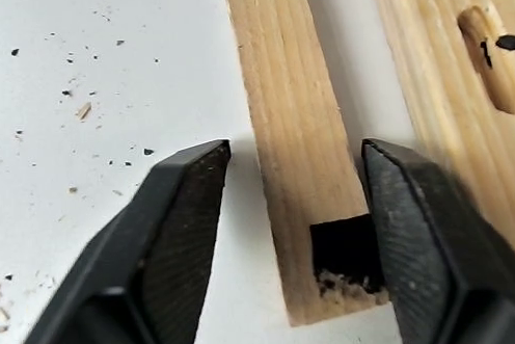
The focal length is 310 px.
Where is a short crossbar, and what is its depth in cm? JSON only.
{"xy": [266, 12], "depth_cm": 11.1}
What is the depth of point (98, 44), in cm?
11.6
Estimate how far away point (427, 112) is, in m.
0.098
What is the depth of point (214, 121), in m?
0.108
